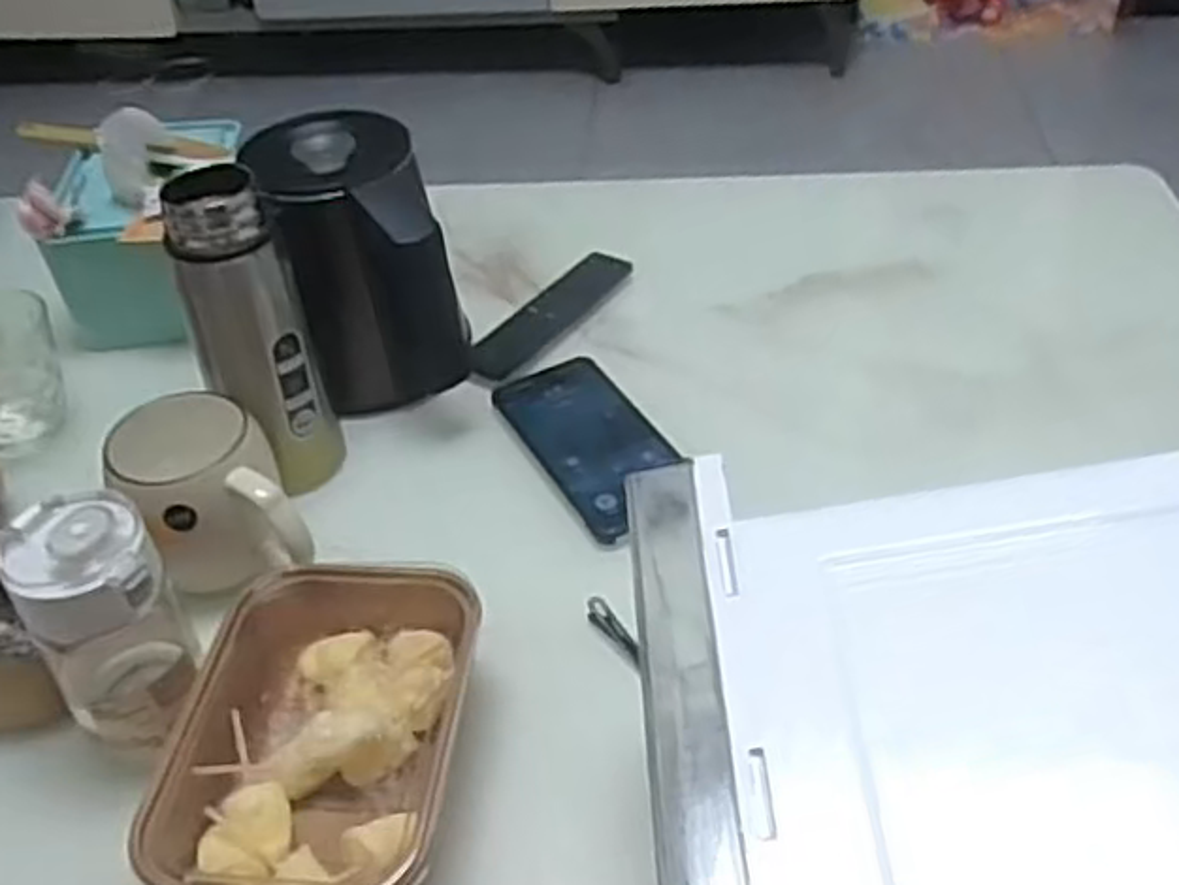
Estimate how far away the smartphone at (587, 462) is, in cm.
74.2
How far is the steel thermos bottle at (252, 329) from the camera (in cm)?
68.0
